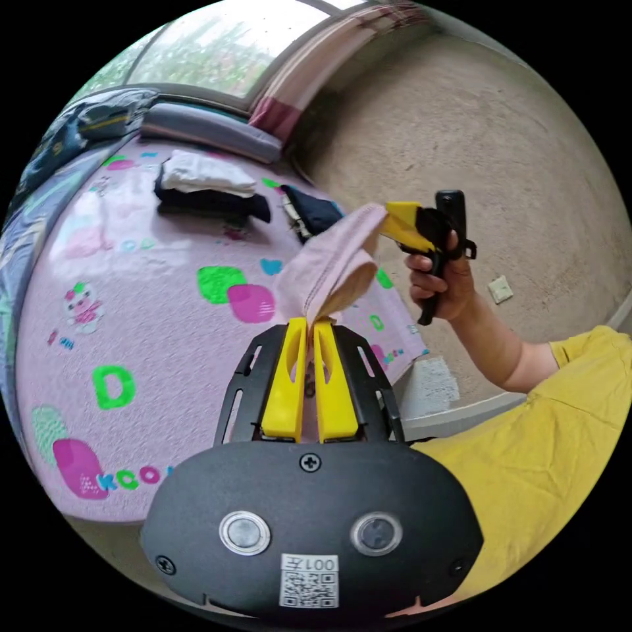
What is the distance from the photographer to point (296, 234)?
0.706m

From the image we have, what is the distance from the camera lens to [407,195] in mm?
780

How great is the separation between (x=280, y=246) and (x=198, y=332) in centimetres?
42.3

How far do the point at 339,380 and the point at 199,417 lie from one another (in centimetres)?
27.3

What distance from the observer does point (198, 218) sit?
0.410m

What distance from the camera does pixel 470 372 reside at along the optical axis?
0.715m

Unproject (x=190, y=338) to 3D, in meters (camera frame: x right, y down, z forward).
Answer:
(-0.227, 0.032, 0.275)

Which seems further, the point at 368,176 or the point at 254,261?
the point at 368,176

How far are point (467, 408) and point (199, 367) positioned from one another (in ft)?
3.583

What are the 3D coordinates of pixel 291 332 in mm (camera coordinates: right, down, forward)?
(-16, 7, 105)

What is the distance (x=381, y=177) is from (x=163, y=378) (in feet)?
4.189

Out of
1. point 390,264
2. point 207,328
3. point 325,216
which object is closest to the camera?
point 207,328

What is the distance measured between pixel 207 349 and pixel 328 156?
1.482 m

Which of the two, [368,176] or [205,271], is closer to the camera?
[205,271]

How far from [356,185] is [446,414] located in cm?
142.6

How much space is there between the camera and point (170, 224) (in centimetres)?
33.8

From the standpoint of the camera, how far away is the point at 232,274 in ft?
1.334

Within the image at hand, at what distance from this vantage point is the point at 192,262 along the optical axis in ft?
1.131

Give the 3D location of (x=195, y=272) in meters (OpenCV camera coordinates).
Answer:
(-0.271, -0.103, 0.340)

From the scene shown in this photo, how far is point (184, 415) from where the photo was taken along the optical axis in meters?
0.211

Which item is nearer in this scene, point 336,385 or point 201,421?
point 336,385

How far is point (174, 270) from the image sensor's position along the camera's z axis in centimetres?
30.5

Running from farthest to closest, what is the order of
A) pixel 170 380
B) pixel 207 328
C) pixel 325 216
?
pixel 325 216, pixel 207 328, pixel 170 380
